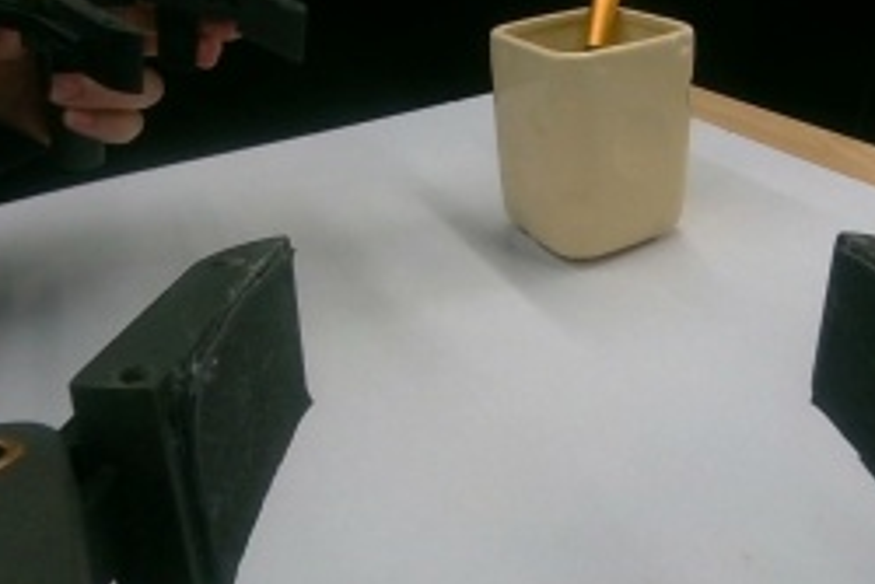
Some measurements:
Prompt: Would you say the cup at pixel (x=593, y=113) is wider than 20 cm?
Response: No

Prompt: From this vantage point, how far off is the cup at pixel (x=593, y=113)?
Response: That's 35.4 cm.

